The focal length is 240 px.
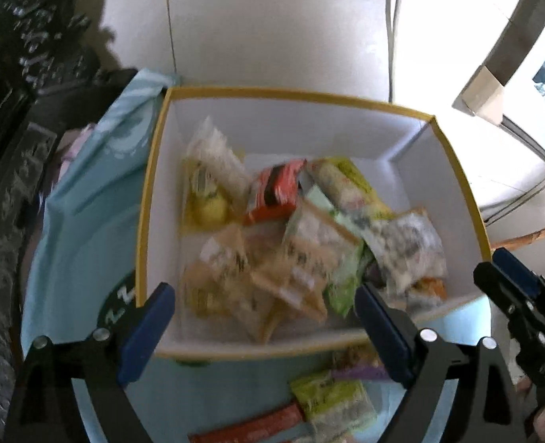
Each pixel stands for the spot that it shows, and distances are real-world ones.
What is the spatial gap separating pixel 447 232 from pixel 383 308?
0.241m

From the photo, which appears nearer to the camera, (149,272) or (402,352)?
(402,352)

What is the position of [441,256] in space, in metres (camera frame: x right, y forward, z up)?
(0.172, 0.203, -0.036)

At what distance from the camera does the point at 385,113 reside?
0.801 ft

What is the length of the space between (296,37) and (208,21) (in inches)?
4.52

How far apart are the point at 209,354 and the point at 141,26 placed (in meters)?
0.362

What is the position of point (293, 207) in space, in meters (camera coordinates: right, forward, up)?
(0.018, 0.214, 0.013)

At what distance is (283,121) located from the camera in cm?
25.4

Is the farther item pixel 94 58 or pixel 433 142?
pixel 433 142

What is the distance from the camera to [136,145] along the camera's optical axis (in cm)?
24.9

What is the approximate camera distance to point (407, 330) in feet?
0.233

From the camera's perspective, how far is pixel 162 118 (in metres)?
0.183

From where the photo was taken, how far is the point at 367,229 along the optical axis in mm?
226

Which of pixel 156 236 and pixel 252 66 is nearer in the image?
pixel 156 236

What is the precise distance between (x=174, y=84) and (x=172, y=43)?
6.7 cm

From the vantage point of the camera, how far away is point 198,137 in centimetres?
20.8

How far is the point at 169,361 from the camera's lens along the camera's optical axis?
0.676 ft

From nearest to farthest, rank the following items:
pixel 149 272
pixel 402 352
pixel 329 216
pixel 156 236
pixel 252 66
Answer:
pixel 402 352, pixel 149 272, pixel 156 236, pixel 329 216, pixel 252 66

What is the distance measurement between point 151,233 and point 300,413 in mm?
228

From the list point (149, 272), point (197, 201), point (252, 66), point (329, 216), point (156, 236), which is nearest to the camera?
point (149, 272)

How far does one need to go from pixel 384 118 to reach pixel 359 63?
0.104m

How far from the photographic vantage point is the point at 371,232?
0.223m

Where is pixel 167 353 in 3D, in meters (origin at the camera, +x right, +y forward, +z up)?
(-0.060, 0.117, -0.077)
